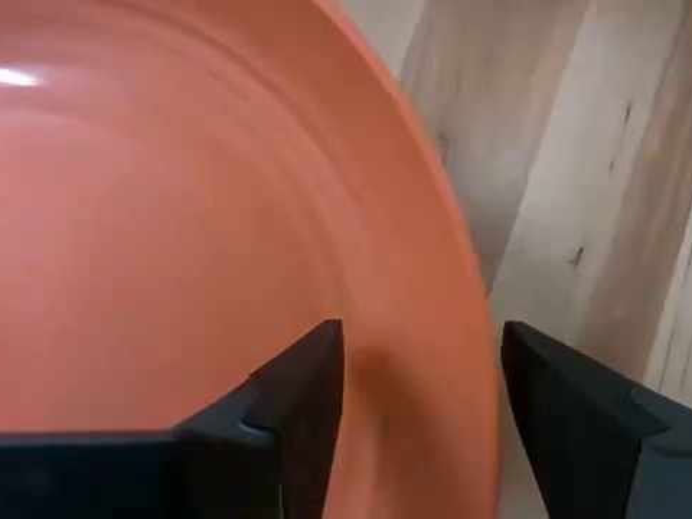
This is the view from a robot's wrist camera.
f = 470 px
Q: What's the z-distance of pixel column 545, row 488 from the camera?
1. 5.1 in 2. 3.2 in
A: 2
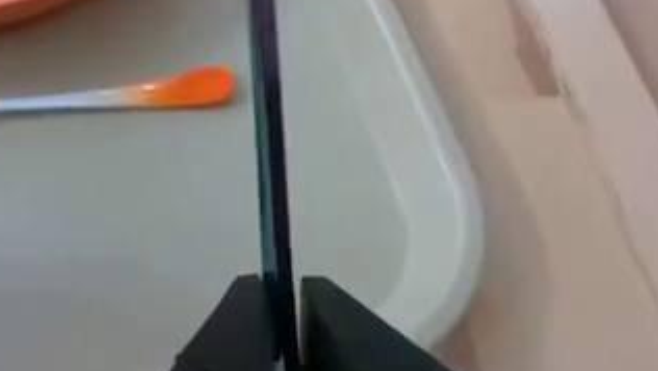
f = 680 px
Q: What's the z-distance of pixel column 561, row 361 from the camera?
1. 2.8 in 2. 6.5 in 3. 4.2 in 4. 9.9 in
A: 4
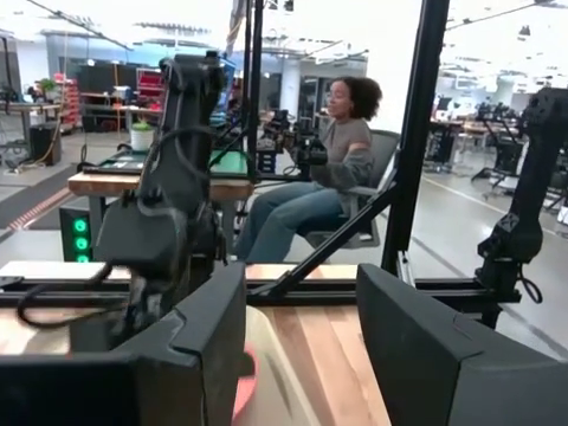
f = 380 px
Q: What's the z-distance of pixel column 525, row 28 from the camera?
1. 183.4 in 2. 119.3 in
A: 1
